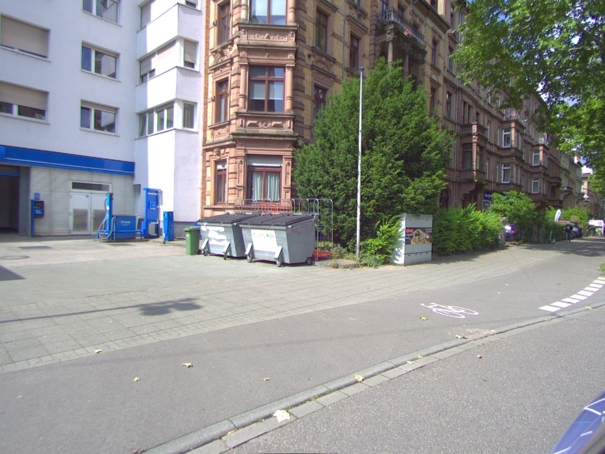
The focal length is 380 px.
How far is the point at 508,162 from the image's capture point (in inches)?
1682

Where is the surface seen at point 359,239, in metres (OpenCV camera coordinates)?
(1.79, 0.38, 11.84)

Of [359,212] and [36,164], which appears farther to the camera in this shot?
[36,164]

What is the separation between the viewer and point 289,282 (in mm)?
8069

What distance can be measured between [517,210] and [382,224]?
73.0 ft

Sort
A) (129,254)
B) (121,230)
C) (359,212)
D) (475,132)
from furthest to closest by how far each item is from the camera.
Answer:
1. (475,132)
2. (121,230)
3. (129,254)
4. (359,212)

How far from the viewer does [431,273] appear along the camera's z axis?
1036 cm

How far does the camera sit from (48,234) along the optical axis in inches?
695

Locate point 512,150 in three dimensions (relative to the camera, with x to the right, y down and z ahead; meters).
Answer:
(22.56, -7.95, 40.68)

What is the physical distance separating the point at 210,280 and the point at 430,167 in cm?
833

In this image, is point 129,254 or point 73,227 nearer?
point 129,254

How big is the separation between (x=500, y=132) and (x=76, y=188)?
40442mm

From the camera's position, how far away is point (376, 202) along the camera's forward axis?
445 inches

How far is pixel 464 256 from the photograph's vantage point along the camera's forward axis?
15004 mm

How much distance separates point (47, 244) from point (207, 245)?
6964 millimetres

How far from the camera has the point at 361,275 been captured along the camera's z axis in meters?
9.38

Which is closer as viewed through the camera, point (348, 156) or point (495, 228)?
point (348, 156)

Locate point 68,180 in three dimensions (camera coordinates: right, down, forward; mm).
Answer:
(-11499, -2205, 18161)

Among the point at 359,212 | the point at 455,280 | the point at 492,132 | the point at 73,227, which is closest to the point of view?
the point at 455,280

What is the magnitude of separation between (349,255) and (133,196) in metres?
14.2

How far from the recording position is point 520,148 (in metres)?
41.6

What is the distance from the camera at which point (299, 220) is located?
10.5m

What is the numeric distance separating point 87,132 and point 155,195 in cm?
472
